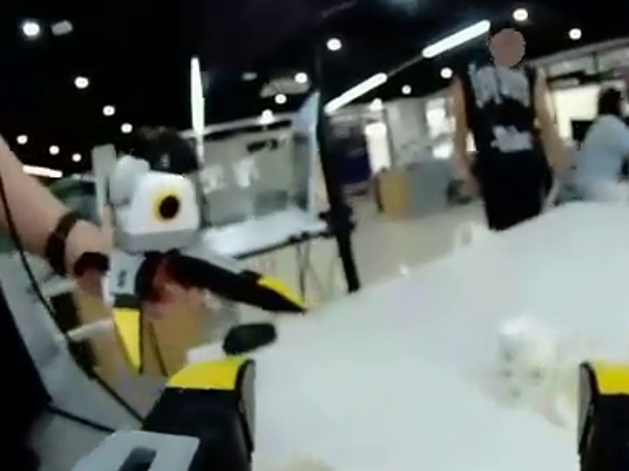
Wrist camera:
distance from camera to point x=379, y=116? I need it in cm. 511.9cm
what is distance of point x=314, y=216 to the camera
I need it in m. 0.634m
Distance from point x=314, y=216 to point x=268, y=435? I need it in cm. 39.2cm
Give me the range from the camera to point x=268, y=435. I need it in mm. 334mm
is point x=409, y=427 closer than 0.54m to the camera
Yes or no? yes
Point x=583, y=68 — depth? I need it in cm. 359.9cm
